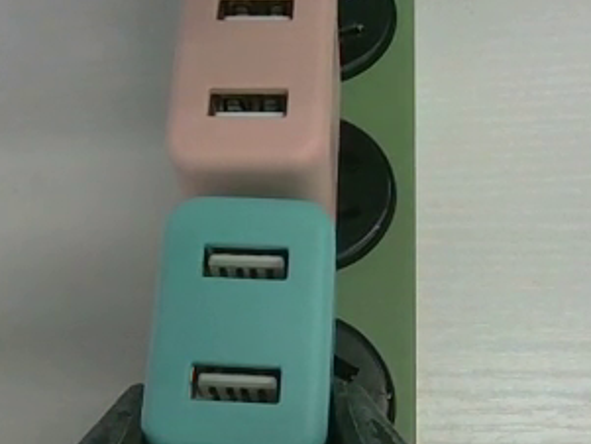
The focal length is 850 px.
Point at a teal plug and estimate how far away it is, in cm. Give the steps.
Location: (234, 415)
Endpoints: (151, 339), (331, 353)
Size in pixels = sqrt((331 - 151)^2 + (353 - 339)^2) = 181 px
True size ≈ 2.5 cm
Depth = focal length * true size / size in pixels = 850 * 2.5 / 181 = 11.7 cm
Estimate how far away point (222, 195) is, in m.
0.132
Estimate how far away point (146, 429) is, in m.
0.115
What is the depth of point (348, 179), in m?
0.177
